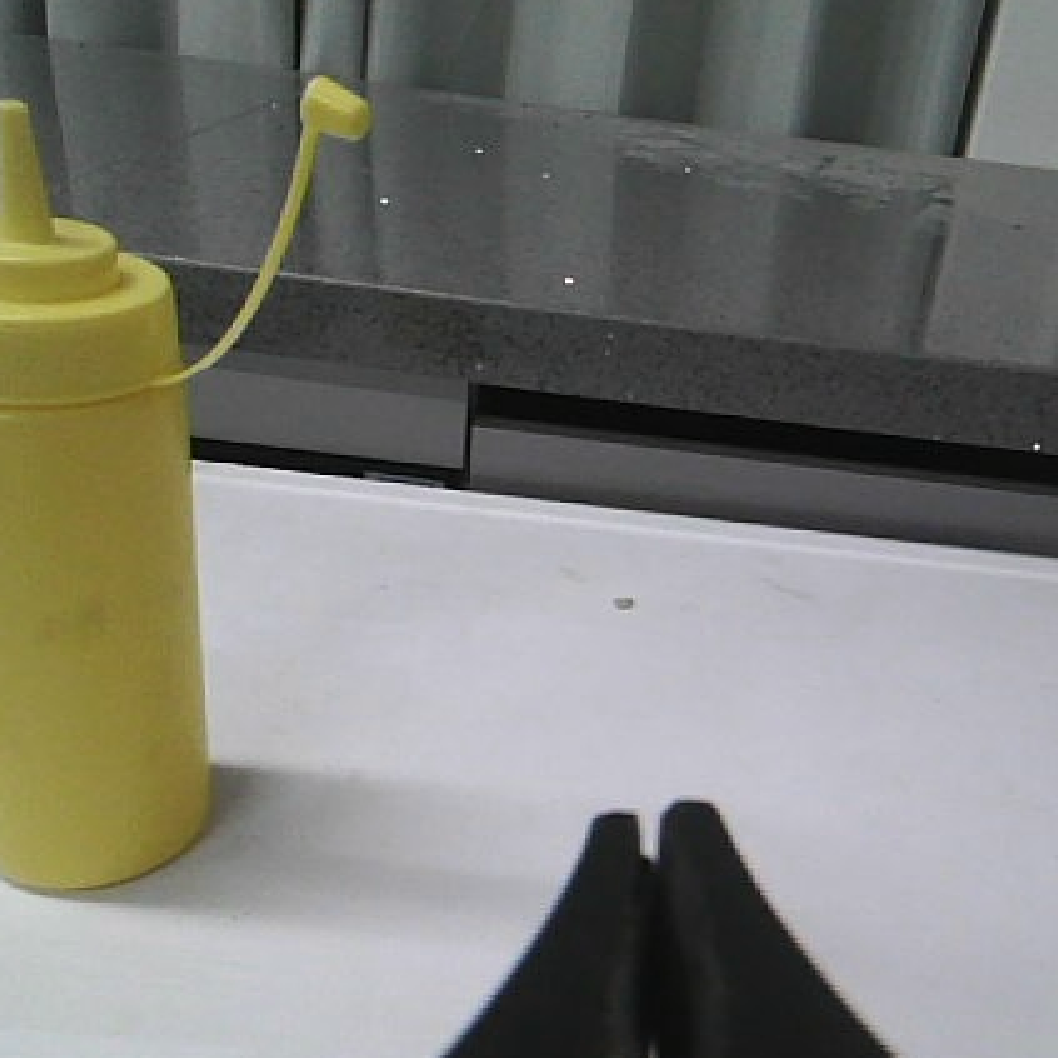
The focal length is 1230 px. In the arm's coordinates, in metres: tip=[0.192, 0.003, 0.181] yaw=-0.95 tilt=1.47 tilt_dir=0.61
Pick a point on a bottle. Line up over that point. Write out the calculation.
Bottle: at (58, 549)
Going straight down, the gripper lands: below the picture
Gap right in the picture ≈ -0.139 m
Gap up in the picture ≈ 0.170 m
Picture right, in the arm's axes = (cos(yaw), sin(yaw)) = (cos(-0.95), sin(-0.95)) = (0.582, -0.813)
Picture up, in the arm's axes = (-sin(yaw), cos(yaw)) = (0.813, 0.582)
Move = gap right × picture right + gap up × picture up = -0.139 × (0.582, -0.813) + 0.170 × (0.813, 0.582) = (0.057, 0.212) m
Goal = tip + move = (0.192, 0.003) + (0.057, 0.212) = (0.249, 0.215) m
Length of the move = √(0.057² + 0.212²) = 0.220 m
Already lined up (within 0.02 m)? 0.220 ≥ 0.02, so no
